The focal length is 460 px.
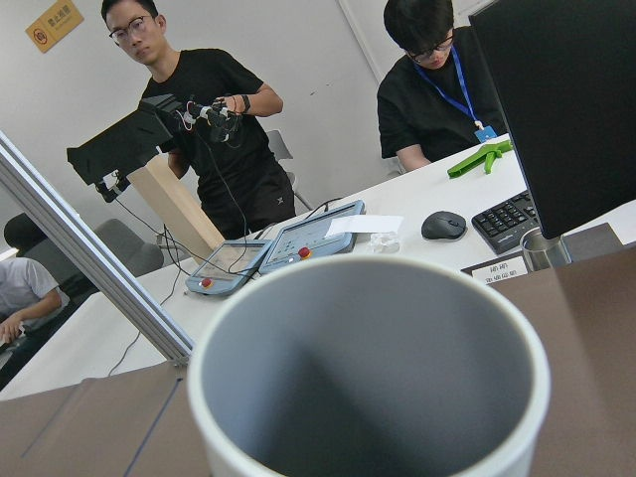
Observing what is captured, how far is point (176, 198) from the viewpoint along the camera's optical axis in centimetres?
151.9

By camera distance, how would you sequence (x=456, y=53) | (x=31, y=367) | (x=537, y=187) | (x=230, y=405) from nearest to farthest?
1. (x=230, y=405)
2. (x=537, y=187)
3. (x=456, y=53)
4. (x=31, y=367)

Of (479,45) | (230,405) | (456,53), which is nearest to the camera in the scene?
(230,405)

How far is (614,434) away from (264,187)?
4.836 feet

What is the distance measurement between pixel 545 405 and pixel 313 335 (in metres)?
0.068

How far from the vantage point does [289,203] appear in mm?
1812

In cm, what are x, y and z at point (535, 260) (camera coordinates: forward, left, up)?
(65.2, -30.6, -3.4)

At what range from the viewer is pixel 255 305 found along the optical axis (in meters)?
0.122

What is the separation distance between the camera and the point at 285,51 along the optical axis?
2393 millimetres

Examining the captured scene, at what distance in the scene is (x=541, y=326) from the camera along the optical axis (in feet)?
1.822

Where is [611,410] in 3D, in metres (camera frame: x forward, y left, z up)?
(0.438, -0.280, -0.167)

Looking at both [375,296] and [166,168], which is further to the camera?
[166,168]

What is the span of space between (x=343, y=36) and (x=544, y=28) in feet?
6.539

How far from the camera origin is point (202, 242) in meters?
1.574

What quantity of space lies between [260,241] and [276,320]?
1.294 metres

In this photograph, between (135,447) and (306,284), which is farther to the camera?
(135,447)

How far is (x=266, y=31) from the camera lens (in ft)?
7.718

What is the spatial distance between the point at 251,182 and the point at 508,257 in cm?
118.6

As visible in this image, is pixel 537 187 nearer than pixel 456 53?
Yes

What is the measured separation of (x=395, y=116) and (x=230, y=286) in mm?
800

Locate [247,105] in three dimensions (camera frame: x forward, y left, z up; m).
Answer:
(1.700, 0.264, 0.485)

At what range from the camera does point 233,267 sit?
1.366 metres

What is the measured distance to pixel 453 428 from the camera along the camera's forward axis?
139 millimetres
